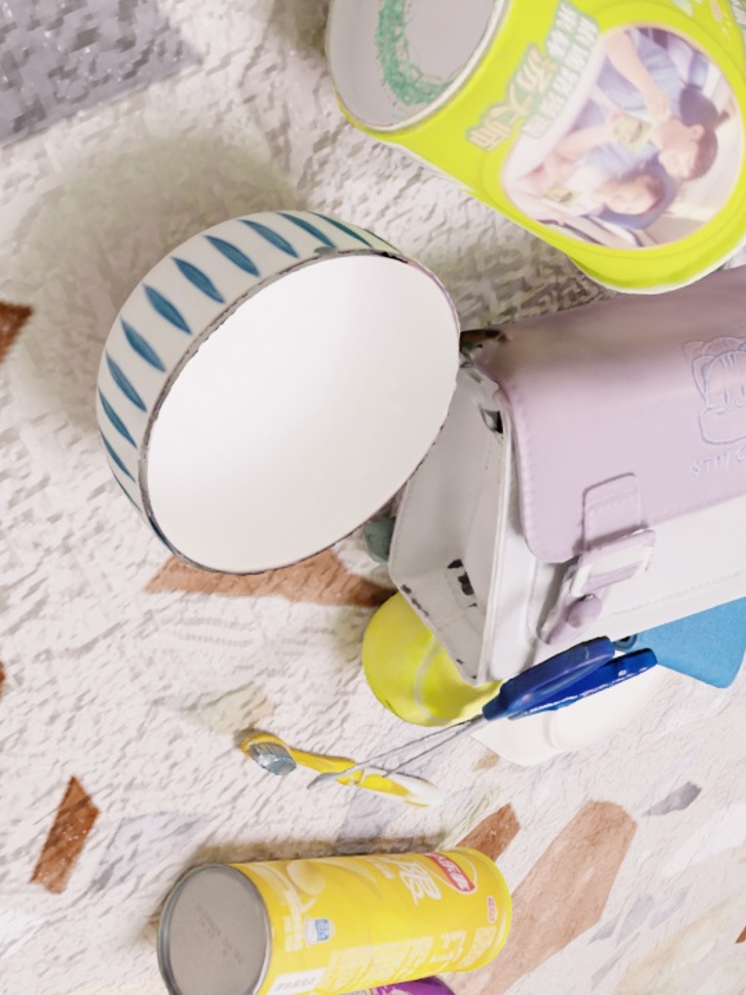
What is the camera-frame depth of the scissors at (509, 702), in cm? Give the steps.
Edge pixels: (311, 786), (624, 654)
True span across the line of sight ≈ 14.4 cm
Span in pixels = √((624 - 311)² + (786 - 654)²) = 340 px
Focal length ≈ 1270 px
Depth = focal length × true span / span in pixels = 1270 × 14.4 / 340 = 53.8 cm
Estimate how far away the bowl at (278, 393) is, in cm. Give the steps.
Edge pixels: (97, 381), (457, 381)
True span across the line of sight ≈ 11.4 cm
Span in pixels = 457 - 97 = 360 px
Depth = focal length × true span / span in pixels = 1270 × 11.4 / 360 = 40.2 cm
